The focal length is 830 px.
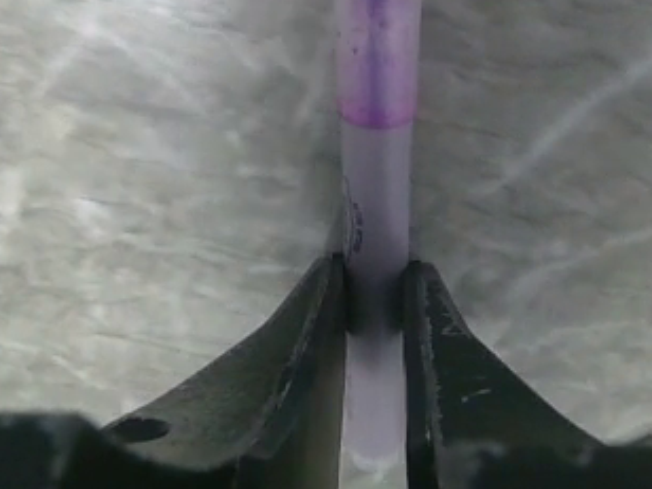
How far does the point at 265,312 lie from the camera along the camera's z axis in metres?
0.161

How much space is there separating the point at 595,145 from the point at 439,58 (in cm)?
3.1

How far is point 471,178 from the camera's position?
14.1 centimetres

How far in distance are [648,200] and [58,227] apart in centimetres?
10.4

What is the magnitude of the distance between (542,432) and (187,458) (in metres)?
0.033

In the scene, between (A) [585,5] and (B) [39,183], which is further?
(B) [39,183]

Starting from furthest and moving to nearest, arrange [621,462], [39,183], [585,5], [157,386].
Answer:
[157,386] > [39,183] > [585,5] > [621,462]

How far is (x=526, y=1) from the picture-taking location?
0.121 meters

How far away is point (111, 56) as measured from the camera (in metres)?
0.131

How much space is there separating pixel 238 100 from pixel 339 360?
0.145 feet

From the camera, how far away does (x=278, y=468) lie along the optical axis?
0.078 metres

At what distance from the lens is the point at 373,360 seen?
6.03 inches

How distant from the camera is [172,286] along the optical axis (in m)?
0.158

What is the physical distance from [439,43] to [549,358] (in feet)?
0.237

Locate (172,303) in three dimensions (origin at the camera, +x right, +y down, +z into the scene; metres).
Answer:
(-0.028, 0.011, 0.161)

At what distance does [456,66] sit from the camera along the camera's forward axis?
0.420ft

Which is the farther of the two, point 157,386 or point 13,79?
point 157,386

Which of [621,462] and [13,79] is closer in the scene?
[621,462]

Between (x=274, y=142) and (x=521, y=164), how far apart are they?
0.137 ft

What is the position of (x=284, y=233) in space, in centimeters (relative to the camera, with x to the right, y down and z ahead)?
(-0.7, -0.2, 15.0)

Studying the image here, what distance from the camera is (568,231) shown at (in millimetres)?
146

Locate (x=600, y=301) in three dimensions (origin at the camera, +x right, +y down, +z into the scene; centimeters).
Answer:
(5.3, 1.1, 15.6)

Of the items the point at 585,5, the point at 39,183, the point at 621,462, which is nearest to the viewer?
the point at 621,462
